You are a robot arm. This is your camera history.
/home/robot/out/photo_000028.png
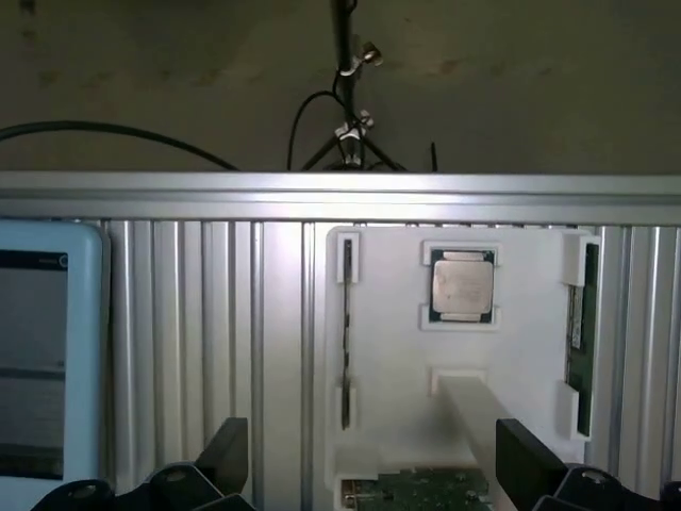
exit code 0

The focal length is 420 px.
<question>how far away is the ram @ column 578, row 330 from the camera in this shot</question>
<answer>11.6 in</answer>
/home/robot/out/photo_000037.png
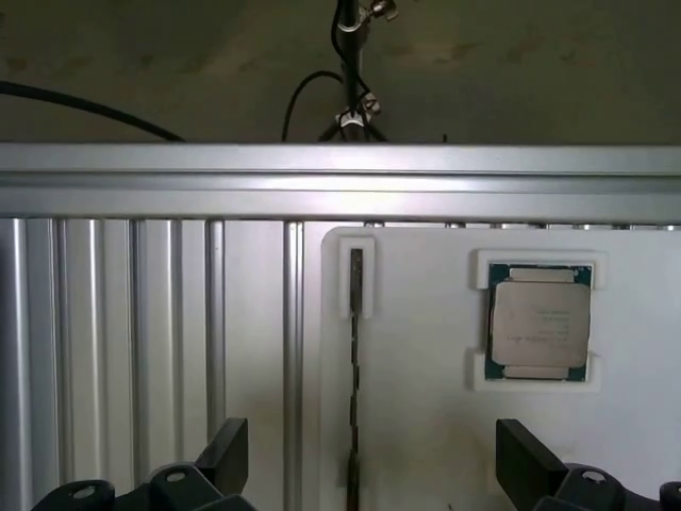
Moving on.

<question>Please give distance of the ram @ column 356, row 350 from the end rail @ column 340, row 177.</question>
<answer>3.3 in</answer>
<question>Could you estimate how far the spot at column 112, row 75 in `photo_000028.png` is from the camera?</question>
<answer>46.6 in</answer>
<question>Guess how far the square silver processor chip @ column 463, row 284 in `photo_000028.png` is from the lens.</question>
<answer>11.8 in</answer>
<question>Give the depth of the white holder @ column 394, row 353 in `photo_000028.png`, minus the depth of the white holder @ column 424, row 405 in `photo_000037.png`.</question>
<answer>4.5 in</answer>
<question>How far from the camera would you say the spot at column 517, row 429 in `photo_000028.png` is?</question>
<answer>4.6 in</answer>
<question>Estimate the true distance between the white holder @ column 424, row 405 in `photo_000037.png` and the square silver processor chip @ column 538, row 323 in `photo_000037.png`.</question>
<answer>2.6 in</answer>
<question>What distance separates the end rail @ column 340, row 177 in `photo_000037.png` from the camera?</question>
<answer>8.1 in</answer>
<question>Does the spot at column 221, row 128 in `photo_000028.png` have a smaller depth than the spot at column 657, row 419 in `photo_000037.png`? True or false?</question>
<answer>false</answer>
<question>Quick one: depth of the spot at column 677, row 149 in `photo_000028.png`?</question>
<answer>44.7 in</answer>
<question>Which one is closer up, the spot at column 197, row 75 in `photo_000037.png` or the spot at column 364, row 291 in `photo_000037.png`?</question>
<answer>the spot at column 364, row 291 in `photo_000037.png`</answer>
